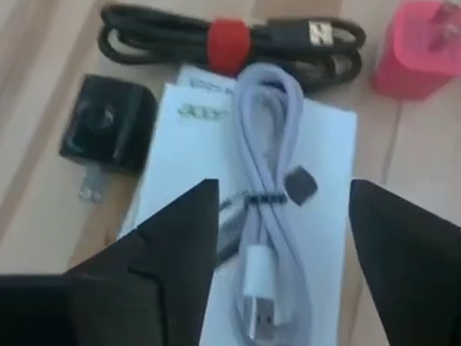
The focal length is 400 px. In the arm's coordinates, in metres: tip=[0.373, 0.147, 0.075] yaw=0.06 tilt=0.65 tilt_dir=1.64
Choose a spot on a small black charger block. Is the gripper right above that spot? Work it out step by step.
Small black charger block: pixel (106, 138)
Where the gripper would land: (278, 207)
Error right in the image: about -0.072 m
Error up in the image: about 0.030 m
Image right, in the arm's axes = (cos(yaw), sin(yaw)) = (cos(0.06), sin(0.06)) = (0.998, 0.060)
Image up, in the arm's axes = (-sin(yaw), cos(yaw)) = (-0.060, 0.998)
Move = error right * image right + error up * image up = -0.072 * (0.998, 0.060) + 0.030 * (-0.060, 0.998) = (-0.074, 0.026) m
Goal = tip + move = (0.373, 0.147) + (-0.074, 0.026) = (0.299, 0.173) m
Length of the move = sqrt((-0.074)^2 + 0.026^2) = 0.078 m
Lined up (within 0.02 m)? 0.078 >= 0.02, so no
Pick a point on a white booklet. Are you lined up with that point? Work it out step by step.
White booklet: pixel (194, 154)
Where the gripper would land: (278, 207)
Error right in the image: about -0.034 m
Error up in the image: about 0.023 m
Image right, in the arm's axes = (cos(yaw), sin(yaw)) = (cos(0.06), sin(0.06)) = (0.998, 0.060)
Image up, in the arm's axes = (-sin(yaw), cos(yaw)) = (-0.060, 0.998)
Move = error right * image right + error up * image up = -0.034 * (0.998, 0.060) + 0.023 * (-0.060, 0.998) = (-0.035, 0.021) m
Goal = tip + move = (0.373, 0.147) + (-0.035, 0.021) = (0.338, 0.168) m
Length of the move = sqrt((-0.035)^2 + 0.021^2) = 0.041 m
Lined up (within 0.02 m)? 0.041 >= 0.02, so no
